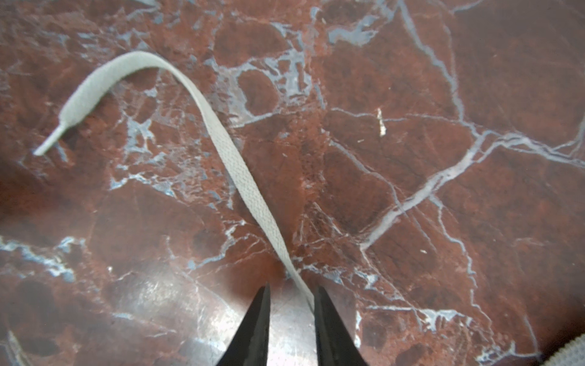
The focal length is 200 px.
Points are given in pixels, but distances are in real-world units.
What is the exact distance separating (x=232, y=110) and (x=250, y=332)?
0.082 meters

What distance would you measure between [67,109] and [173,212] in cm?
5.8

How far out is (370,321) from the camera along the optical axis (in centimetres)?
10.5

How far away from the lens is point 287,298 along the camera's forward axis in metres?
0.101

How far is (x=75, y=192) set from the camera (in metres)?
0.093

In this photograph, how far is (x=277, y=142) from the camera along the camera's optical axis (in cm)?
9.6

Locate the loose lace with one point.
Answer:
(234, 165)

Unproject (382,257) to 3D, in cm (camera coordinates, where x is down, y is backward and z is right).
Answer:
(3.5, -10.3, 4.5)

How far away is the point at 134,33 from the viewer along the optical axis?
0.090 metres

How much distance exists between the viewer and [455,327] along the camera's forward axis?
108mm

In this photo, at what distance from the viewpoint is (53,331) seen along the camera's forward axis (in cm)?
9.6

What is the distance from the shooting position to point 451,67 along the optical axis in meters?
0.098

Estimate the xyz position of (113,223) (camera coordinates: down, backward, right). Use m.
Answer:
(0.018, -0.094, -0.082)

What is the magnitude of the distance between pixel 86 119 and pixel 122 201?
37 mm

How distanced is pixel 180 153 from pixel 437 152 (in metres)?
0.123
